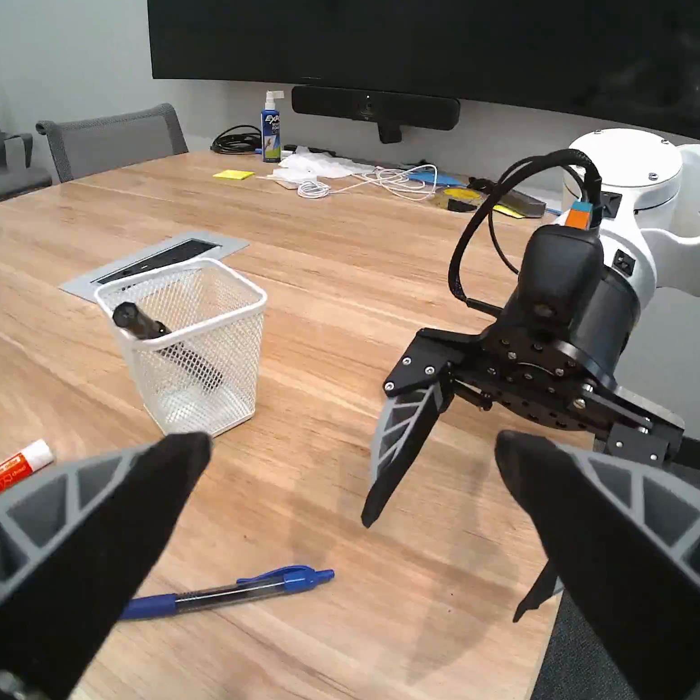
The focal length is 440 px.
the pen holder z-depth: 28.2 cm
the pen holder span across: 9.2 cm
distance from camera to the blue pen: 23.5 cm
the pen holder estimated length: 13.3 cm
